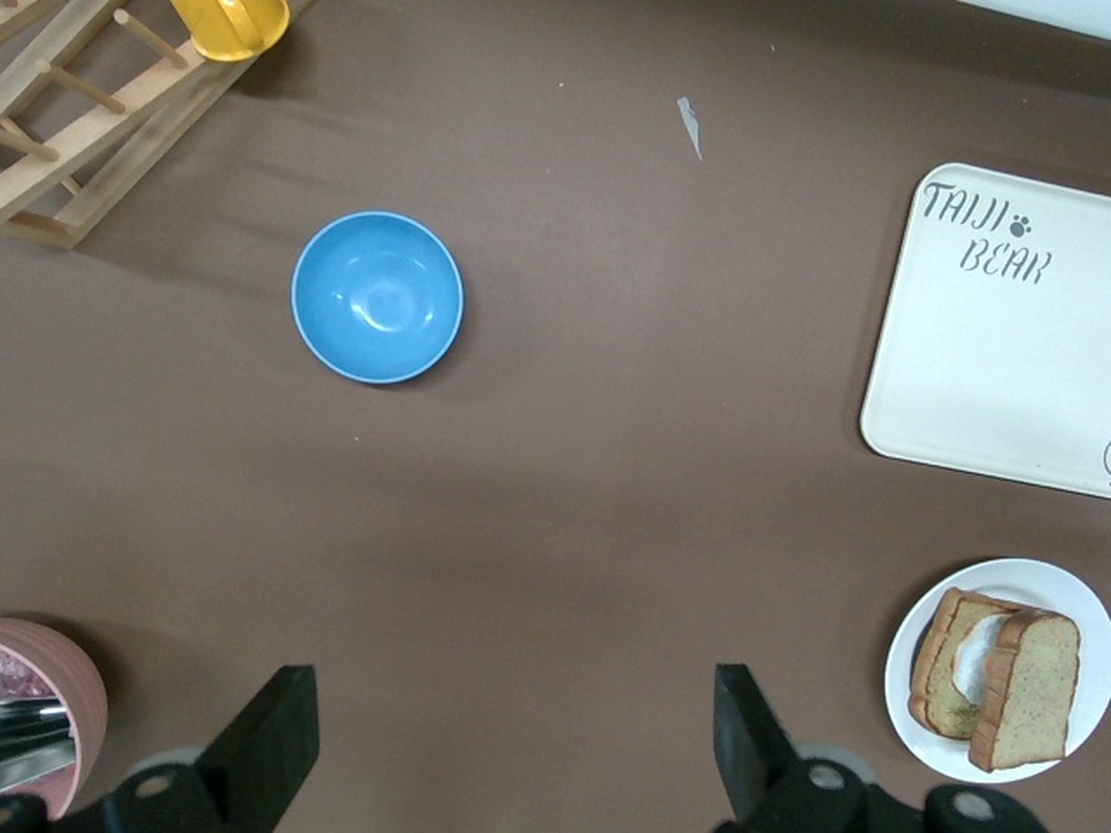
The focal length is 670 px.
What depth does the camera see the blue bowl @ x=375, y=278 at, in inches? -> It's 22.1 in away.
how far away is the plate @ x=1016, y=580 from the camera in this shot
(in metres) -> Approximately 0.612 m.
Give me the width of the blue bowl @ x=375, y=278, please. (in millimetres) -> 135 mm
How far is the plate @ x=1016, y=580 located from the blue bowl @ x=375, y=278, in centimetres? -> The distance is about 63.3 cm.
